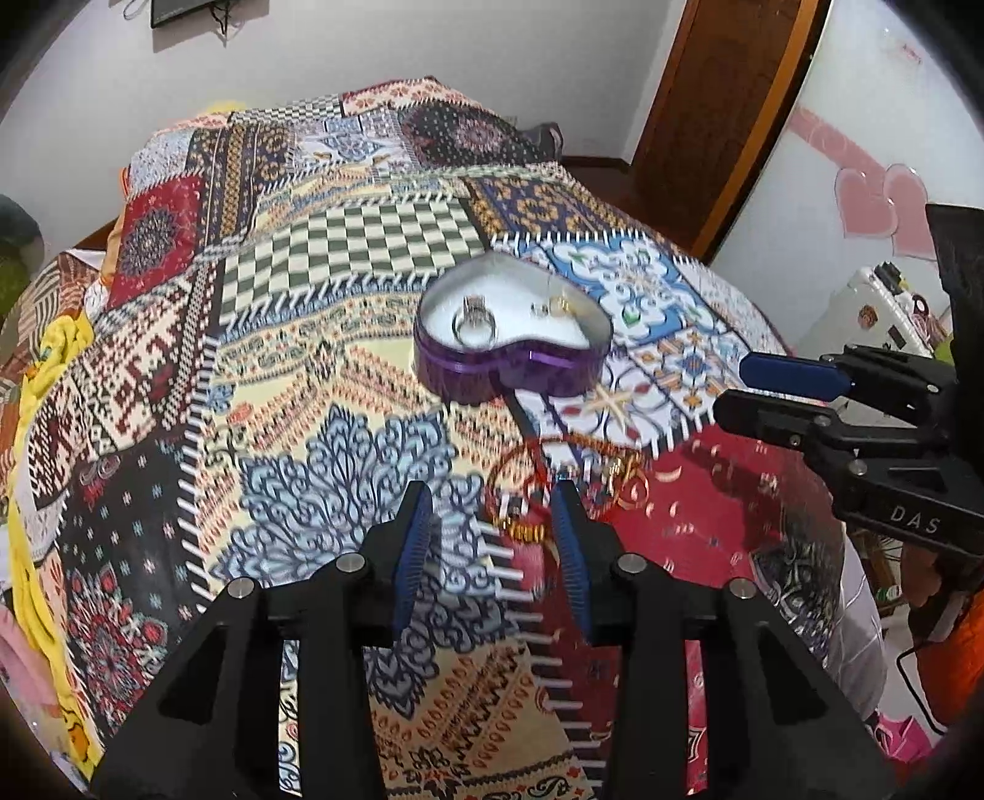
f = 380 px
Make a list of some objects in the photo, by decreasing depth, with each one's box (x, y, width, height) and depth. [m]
silver ring: [452, 295, 45, 55]; 0.190 m
purple heart-shaped box: [414, 252, 199, 153]; 0.177 m

